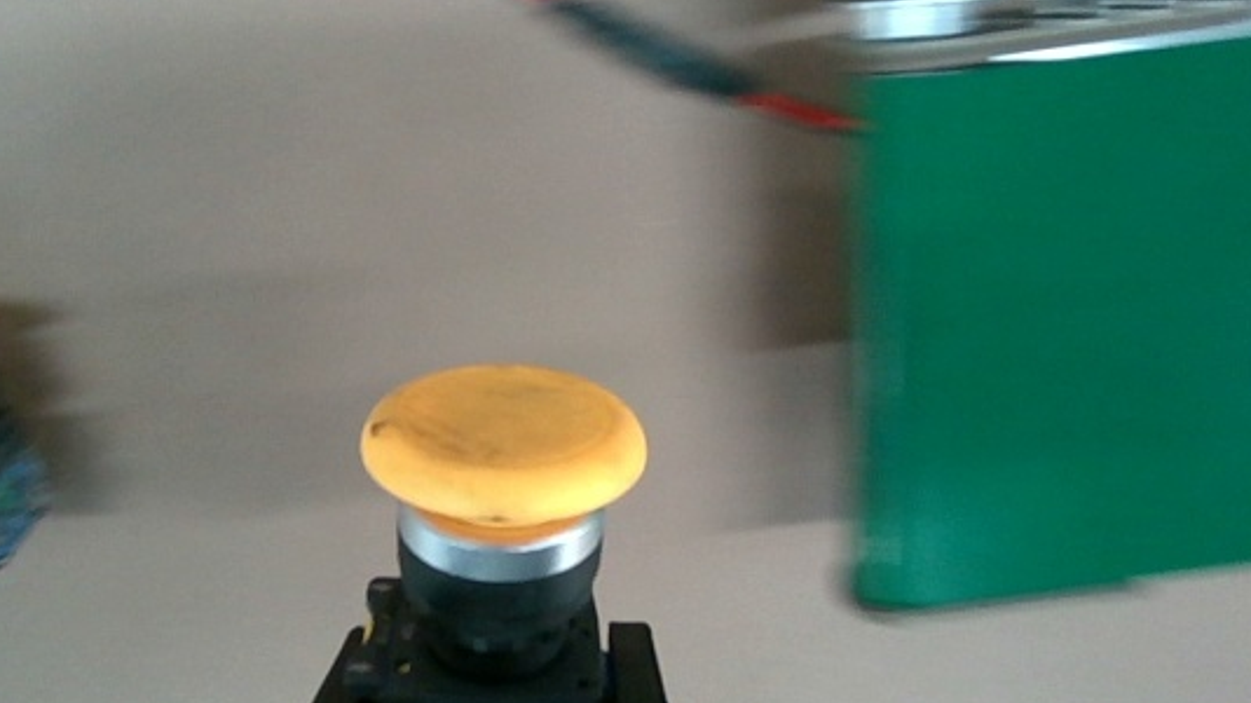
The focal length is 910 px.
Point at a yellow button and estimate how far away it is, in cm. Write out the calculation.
Pixel: (481, 444)
Edge pixels: (361, 447), (645, 447)
Apparent size = 645 - 361 = 284 px
Physical size ≈ 4.0 cm
Depth = focal length × physical size / apparent size = 910 × 4.0 / 284 = 12.8 cm
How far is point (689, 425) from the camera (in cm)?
30.4
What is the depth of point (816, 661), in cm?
35.6
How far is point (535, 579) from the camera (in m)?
0.124
